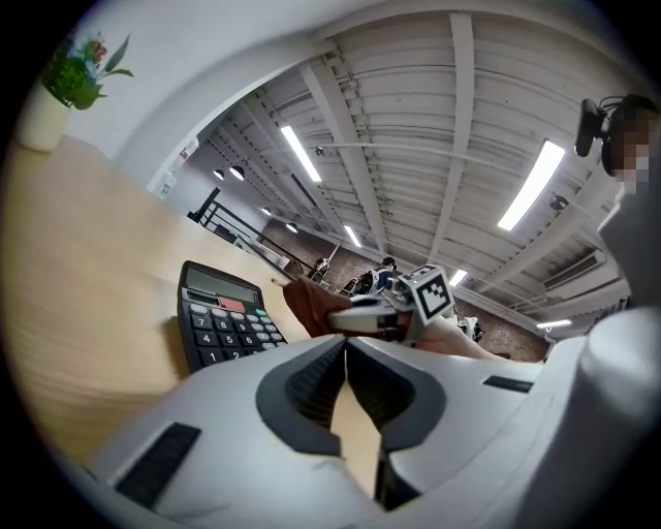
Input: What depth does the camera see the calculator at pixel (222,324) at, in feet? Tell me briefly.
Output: Depth: 0.4 ft.
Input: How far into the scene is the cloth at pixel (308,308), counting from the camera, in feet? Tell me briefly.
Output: I'd estimate 0.7 ft.
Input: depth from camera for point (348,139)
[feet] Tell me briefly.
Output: 6.6 ft, roughly.
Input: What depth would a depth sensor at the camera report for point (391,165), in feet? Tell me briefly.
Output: It's roughly 7.8 ft from the lens.
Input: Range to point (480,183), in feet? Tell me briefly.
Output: 5.4 ft or so.
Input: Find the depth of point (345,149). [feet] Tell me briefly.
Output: It's roughly 7.1 ft from the lens.
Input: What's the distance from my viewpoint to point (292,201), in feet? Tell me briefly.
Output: The camera is 16.8 ft from point (292,201).
